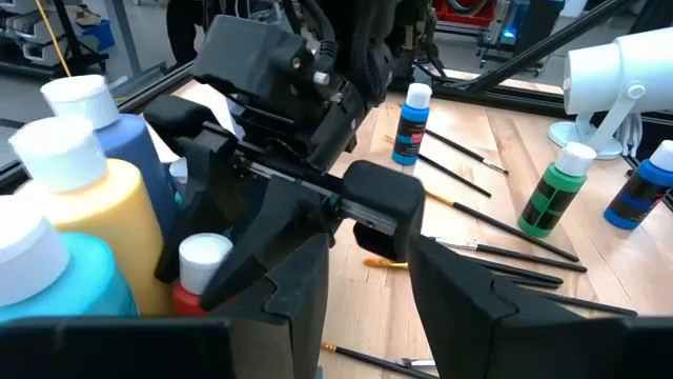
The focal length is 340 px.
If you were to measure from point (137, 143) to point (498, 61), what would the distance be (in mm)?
4037

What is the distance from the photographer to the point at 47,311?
0.345 ft

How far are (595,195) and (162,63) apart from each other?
3.15 metres

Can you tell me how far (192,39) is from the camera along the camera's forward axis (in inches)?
100.38

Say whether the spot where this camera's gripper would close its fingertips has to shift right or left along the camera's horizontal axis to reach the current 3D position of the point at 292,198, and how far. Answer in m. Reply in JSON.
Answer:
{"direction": "left", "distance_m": 0.034}

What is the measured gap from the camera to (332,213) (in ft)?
0.59

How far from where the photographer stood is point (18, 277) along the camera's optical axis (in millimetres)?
101

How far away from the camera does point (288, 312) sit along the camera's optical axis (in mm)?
61

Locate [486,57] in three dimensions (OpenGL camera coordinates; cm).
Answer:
(157.4, 144.5, -361.9)

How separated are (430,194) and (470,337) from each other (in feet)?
1.13

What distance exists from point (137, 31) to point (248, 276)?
159.45 inches

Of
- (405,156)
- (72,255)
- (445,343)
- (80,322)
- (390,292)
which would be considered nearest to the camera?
(80,322)

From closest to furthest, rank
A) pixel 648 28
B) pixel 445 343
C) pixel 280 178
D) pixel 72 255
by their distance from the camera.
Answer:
1. pixel 445 343
2. pixel 72 255
3. pixel 280 178
4. pixel 648 28

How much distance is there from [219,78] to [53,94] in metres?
0.09

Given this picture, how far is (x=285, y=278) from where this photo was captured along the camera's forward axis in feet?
0.24

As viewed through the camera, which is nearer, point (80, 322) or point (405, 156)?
point (80, 322)

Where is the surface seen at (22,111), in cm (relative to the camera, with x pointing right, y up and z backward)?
(-200.7, 51.6, -213.6)

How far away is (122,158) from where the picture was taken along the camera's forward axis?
17.9cm

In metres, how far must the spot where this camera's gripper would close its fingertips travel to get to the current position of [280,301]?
0.05

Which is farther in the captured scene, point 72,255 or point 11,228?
point 72,255

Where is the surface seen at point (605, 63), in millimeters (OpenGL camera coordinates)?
(357, 173, -452)

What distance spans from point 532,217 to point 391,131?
0.782ft

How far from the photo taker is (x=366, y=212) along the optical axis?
0.549ft

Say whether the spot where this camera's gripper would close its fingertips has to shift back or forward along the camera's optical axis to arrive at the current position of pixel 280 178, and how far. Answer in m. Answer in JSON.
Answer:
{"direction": "forward", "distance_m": 0.067}

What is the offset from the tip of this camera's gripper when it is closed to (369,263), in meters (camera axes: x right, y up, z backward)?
(0.018, -0.046, -0.201)

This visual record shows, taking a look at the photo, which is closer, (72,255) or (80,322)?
(80,322)

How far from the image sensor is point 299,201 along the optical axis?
0.17 m
